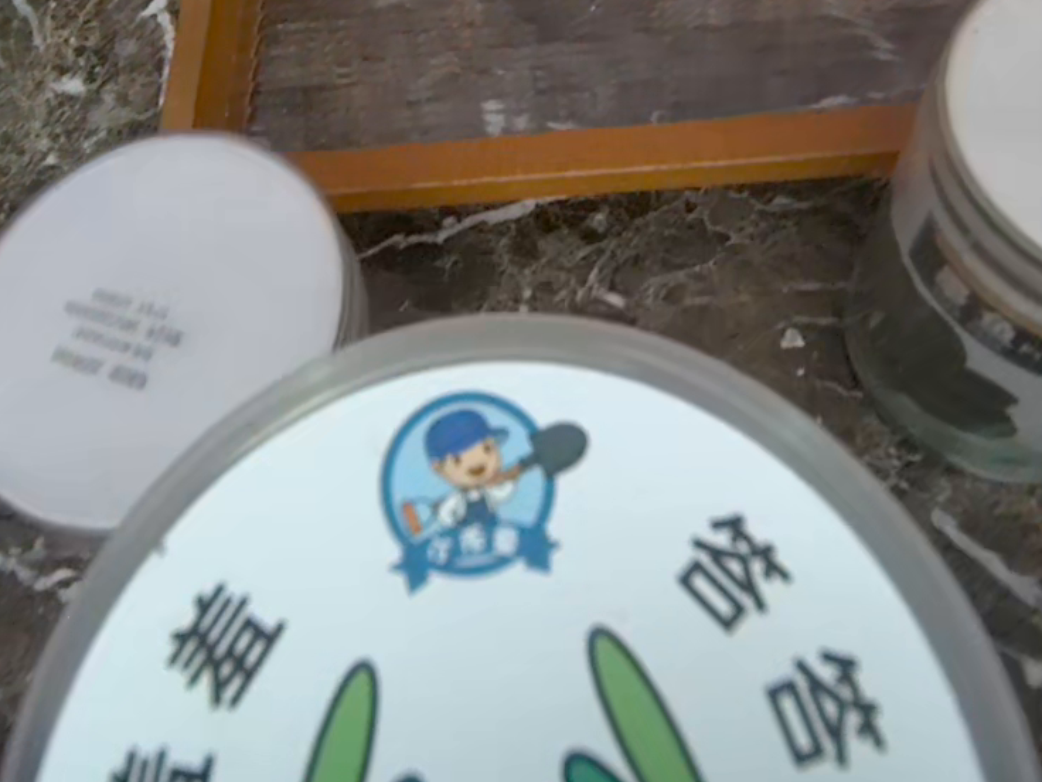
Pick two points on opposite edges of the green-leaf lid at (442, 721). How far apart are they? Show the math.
Real size ≈ 7.8 cm
Opposite edges: (19, 721), (1024, 721)
Size in the image = 1024 - 19 = 1005 px
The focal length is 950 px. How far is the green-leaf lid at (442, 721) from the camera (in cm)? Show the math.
Depth = focal length × real size / size in the image = 950 × 7.8 / 1005 = 7.4 cm
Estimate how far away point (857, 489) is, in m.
0.078
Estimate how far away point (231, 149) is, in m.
0.210
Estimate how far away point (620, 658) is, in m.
0.074
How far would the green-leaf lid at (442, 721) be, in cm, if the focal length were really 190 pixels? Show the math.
Depth = focal length × real size / size in the image = 190 × 7.8 / 1005 = 1.5 cm
